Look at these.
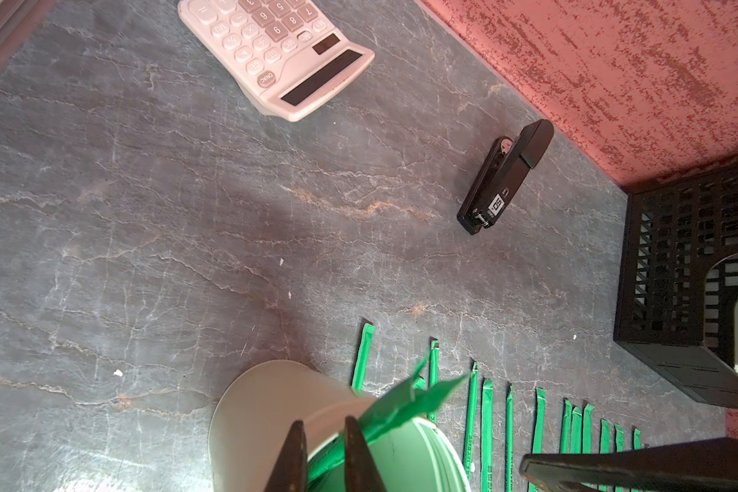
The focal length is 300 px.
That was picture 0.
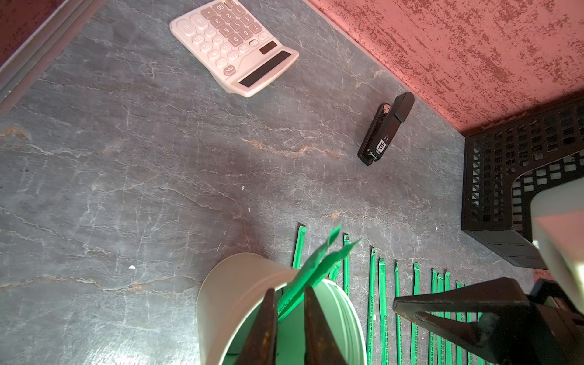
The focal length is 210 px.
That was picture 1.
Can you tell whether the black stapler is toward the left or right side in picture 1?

right

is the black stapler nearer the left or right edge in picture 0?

right

